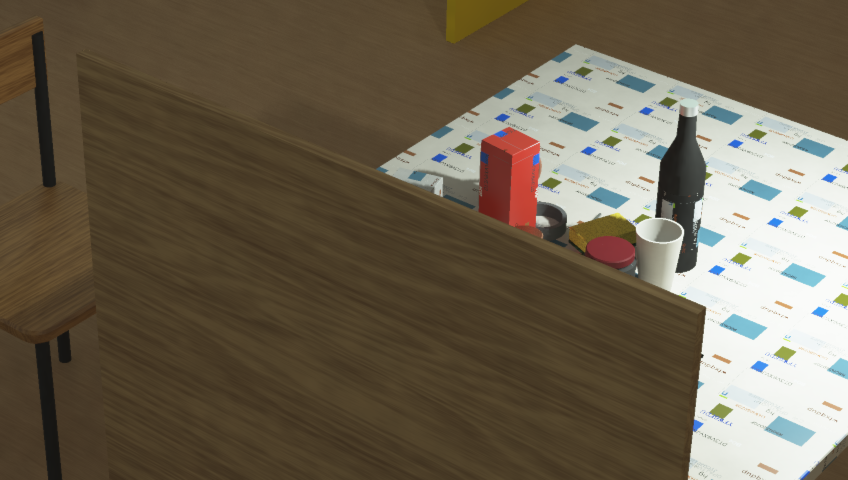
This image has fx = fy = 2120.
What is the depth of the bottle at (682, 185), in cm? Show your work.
Physical size ≈ 7.3 cm
Opposite edges: (658, 183), (703, 187)
Size in pixels = √((703 − 658)² + (187 − 183)²) = 45 px
Distance from the camera = focal length × physical size ÷ size in pixels = 2120 × 7.3 ÷ 45 = 343.9 cm
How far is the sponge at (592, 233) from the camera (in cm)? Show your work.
Physical size ≈ 11.2 cm
Opposite edges: (569, 237), (635, 228)
Size in pixels = √((635 − 569)² + (237 − 228)²) = 67 px
Distance from the camera = focal length × physical size ÷ size in pixels = 2120 × 11.2 ÷ 67 = 354.4 cm
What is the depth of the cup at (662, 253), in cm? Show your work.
Physical size ≈ 6.6 cm
Opposite edges: (637, 248), (677, 257)
Size in pixels = √((677 − 637)² + (257 − 248)²) = 41 px
Distance from the camera = focal length × physical size ÷ size in pixels = 2120 × 6.6 ÷ 41 = 341.3 cm
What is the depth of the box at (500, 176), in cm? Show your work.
Physical size ≈ 9.4 cm
Opposite edges: (480, 175), (537, 178)
Size in pixels = √((537 − 480)² + (178 − 175)²) = 57 px
Distance from the camera = focal length × physical size ÷ size in pixels = 2120 × 9.4 ÷ 57 = 349.6 cm
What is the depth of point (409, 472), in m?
2.994
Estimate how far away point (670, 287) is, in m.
3.465
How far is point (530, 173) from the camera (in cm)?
347.2
